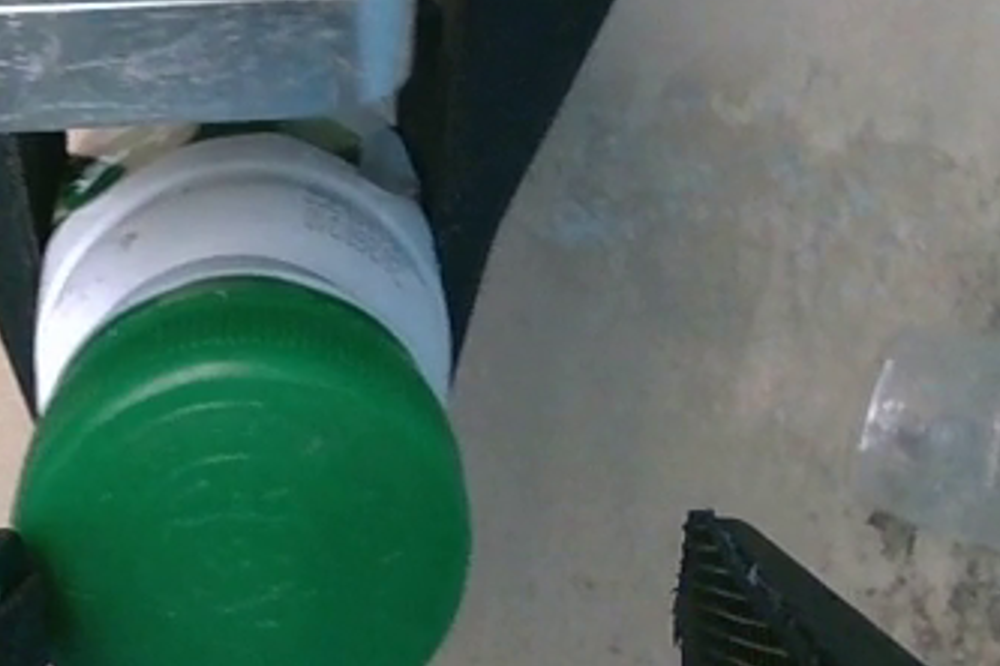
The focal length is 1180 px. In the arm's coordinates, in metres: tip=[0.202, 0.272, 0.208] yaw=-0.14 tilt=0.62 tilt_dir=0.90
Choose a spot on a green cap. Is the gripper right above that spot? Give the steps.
Green cap: pixel (244, 508)
Going straight down, the gripper lands at: (351, 575)
Error right in the picture ≈ -0.008 m
Error up in the picture ≈ 0.006 m
Picture right, in the arm's axes = (cos(yaw), sin(yaw)) = (cos(-0.14), sin(-0.14)) = (0.990, -0.140)
Picture up, in the arm's axes = (-sin(yaw), cos(yaw)) = (0.140, 0.990)
Move = error right × picture right + error up × picture up = -0.008 × (0.990, -0.140) + 0.006 × (0.140, 0.990) = (-0.007, 0.007) m
New position = tip + move = (0.202, 0.272) + (-0.007, 0.007) = (0.195, 0.279) m
Length of the move = √((-0.007)² + 0.007²) = 0.010 m
Lined up (within 0.02 m)? 0.010 < 0.02, so yes
